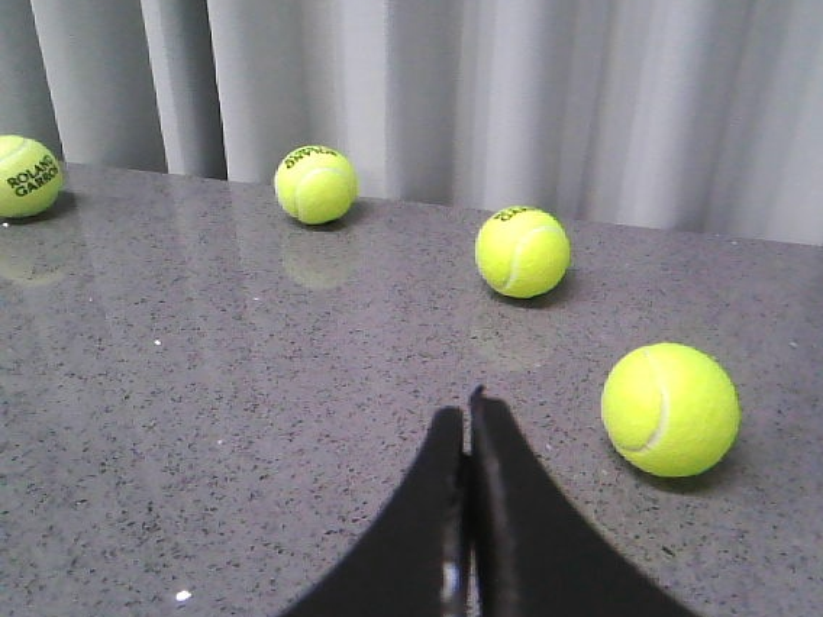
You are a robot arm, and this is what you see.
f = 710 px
**Tell me how far into the scene the tennis ball at x=671, y=412 sits, measured from the camera. No need to be exact.**
Approximately 14 in

